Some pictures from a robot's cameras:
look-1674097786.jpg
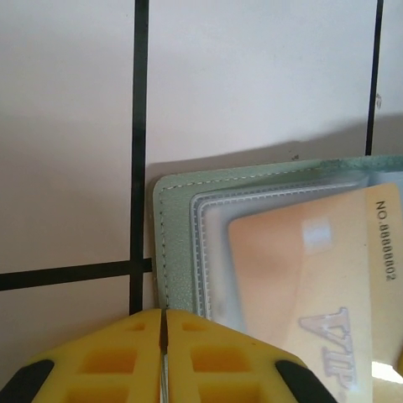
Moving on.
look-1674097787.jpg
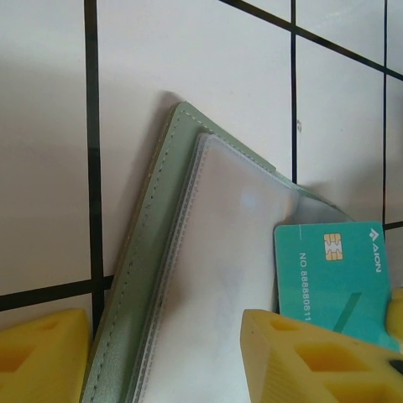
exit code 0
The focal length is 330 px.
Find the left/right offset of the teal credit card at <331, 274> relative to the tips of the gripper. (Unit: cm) right 7.0cm
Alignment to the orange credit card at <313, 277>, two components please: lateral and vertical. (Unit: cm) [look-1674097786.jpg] right 4.7cm, up 0.4cm
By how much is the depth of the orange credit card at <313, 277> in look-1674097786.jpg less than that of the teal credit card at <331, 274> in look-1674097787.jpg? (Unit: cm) 3.2cm
